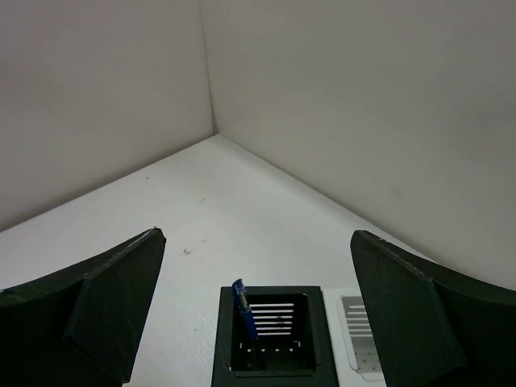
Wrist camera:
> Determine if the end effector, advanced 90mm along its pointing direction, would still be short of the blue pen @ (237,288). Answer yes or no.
No.
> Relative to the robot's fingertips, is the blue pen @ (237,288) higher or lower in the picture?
Lower.
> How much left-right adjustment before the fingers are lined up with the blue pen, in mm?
Left 19mm.
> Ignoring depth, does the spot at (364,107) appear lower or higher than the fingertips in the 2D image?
Higher.
